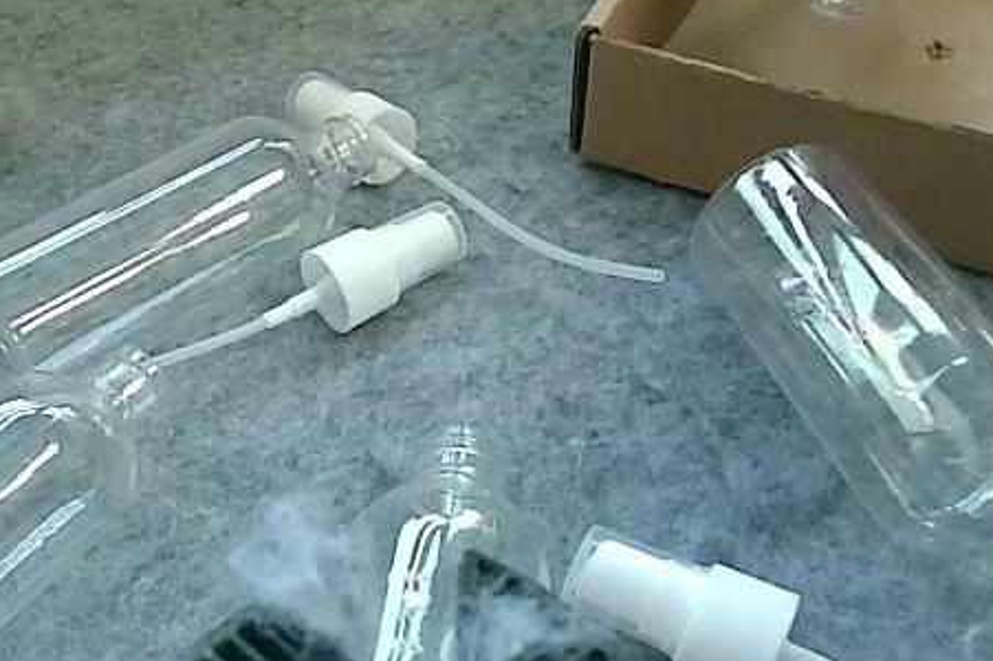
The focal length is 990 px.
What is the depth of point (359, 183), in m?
0.291
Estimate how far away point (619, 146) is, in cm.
28.1
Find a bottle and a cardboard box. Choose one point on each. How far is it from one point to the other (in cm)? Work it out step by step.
Bottle: pixel (963, 448), depth ≈ 19.7 cm
Cardboard box: pixel (952, 89), depth ≈ 29.6 cm
Offset across the image ≈ 11.8 cm
Depth offset = 29.6 − 19.7 = 9.9 cm
Total distance = √(offset across the image² + depth offset²) = √(11.8² + 9.9²) = 15.4 cm
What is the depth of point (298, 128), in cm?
31.6
